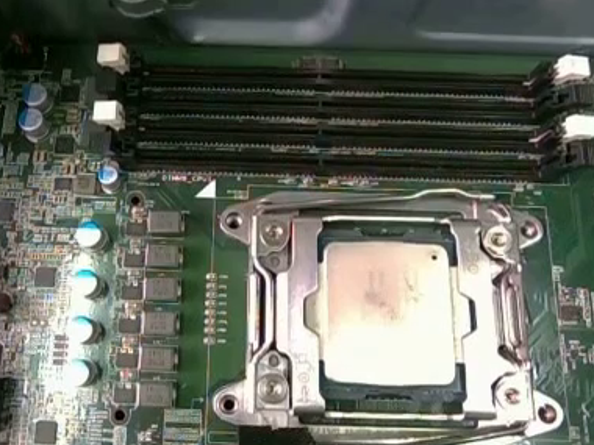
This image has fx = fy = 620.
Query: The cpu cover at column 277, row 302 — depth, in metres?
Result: It's roughly 0.189 m from the lens.
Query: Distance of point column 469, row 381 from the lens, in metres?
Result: That's 0.187 m.
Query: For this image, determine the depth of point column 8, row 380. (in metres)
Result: 0.180 m from the camera.
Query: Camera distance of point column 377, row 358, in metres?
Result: 0.186 m.
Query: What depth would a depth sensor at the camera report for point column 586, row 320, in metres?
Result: 0.202 m, roughly.
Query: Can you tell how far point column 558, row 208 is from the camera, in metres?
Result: Looks like 0.210 m.
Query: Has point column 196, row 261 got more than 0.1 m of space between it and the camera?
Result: yes
